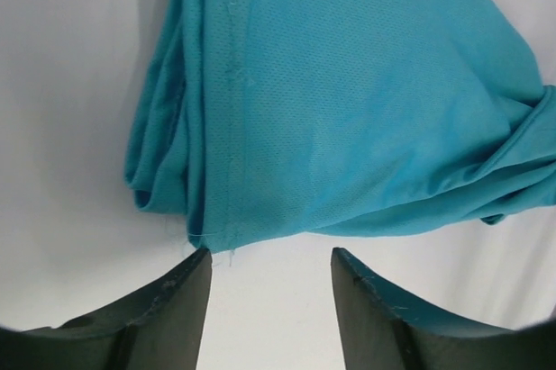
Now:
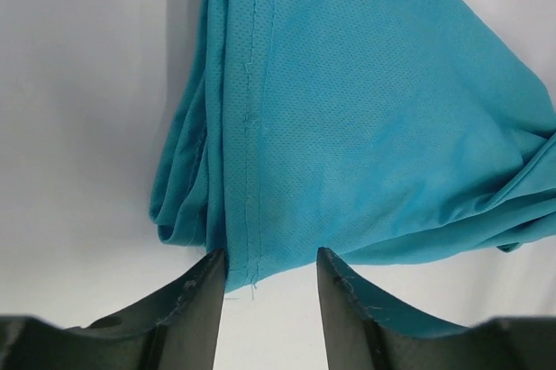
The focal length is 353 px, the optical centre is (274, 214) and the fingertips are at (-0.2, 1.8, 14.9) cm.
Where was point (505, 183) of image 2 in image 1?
[493, 152]
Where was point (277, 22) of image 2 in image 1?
out of view
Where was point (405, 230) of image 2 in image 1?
[395, 200]
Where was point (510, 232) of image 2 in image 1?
[495, 203]
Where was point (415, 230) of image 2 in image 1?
[405, 201]
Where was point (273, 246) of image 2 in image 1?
[255, 212]
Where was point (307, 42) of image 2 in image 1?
out of view
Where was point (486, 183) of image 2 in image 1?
[474, 152]
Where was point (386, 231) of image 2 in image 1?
[375, 202]
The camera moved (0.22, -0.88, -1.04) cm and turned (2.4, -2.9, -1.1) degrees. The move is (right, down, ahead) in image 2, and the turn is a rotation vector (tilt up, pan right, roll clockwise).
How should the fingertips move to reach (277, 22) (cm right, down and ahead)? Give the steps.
In image 1: out of view, so can't triangulate
Depth by eye ≈ 13.4 cm
Right of the camera = (x − centre x) × depth ÷ focal length = (277 − 274) × 13.4 ÷ 353 = 0.1 cm
Down from the camera = (y − centre y) × depth ÷ focal length = (22 − 214) × 13.4 ÷ 353 = -7.3 cm
Offset = (right, down, depth) − fingertips = (0.1, -7.3, 13.4) − (-0.2, 1.8, 14.9) = (0.3, -9.1, -1.5) cm
Would the fingertips close on that exact spot? no
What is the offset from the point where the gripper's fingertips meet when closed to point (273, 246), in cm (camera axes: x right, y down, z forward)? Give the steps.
In image 1: (255, 212)
Lens distortion: small
Corrected for the turn = (255, 212) rotated by (-2.4, 2.9, 1.1) degrees = (273, 227)
Parallax in y = 227 − 246 = -19 px
Pixels from centre = 227 − 214 = 13 px
Depth = (focal length × move down − pixels from centre × move ahead) ÷ parallax = (353 × (-0.88) − 13 × (-1.04)) ÷ (-19) = (-310.64 − (-13.52)) ÷ (-19) = -297.12 ÷ (-19) = 15.6 cm
Right of the camera = (x − centre x) × depth ÷ focal length = (273 − 274) × 15.6 ÷ 353 = 0.0 cm
Down from the camera = (y − centre y) × depth ÷ focal length = (246 − 214) × 15.6 ÷ 353 = 1.4 cm
Offset = (right, down, depth) − fingertips = (0.0, 1.4, 15.6) − (-0.2, 1.8, 14.9) = (0.2, -0.4, 0.7) cm
Would the fingertips close on that exact spot? maybe
